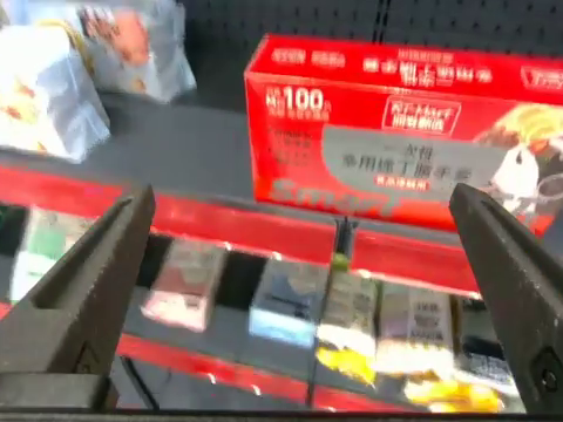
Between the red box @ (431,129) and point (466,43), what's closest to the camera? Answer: The red box @ (431,129).
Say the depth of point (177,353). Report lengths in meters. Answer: About 0.680 meters.
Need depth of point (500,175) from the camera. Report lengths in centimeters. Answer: About 26.8 centimeters.
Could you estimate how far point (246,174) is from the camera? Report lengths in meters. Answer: About 0.365 meters.
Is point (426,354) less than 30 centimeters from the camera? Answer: No.
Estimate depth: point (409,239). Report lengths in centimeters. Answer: About 31.1 centimeters.
